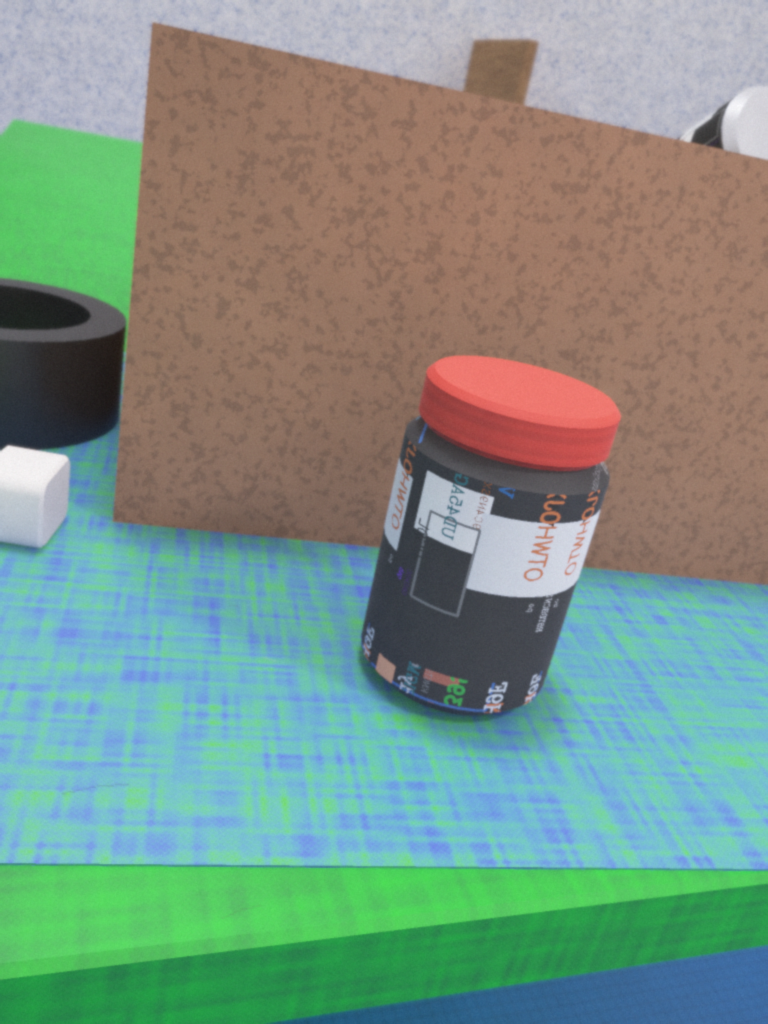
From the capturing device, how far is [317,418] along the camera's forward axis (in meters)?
0.34

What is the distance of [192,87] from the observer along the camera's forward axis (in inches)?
11.05

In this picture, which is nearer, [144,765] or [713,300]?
[144,765]

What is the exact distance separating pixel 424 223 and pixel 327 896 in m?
0.22

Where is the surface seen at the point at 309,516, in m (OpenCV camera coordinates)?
(-0.029, 0.002, 0.353)

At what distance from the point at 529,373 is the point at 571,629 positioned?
0.362 feet

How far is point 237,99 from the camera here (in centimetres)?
28.4

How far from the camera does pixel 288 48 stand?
3204 millimetres

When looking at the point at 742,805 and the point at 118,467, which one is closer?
the point at 742,805

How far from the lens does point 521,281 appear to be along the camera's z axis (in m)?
0.33

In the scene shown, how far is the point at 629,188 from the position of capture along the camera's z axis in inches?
12.50

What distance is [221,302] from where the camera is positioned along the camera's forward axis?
31.1cm

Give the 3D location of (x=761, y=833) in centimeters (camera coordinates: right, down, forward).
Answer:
(10.5, 8.9, 24.9)

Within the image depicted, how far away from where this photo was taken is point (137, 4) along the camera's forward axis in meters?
3.09

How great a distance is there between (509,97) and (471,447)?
308.0 cm

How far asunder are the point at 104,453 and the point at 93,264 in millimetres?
402

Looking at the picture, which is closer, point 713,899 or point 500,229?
point 713,899

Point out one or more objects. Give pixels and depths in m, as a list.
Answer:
- jar (486,533): 0.240 m
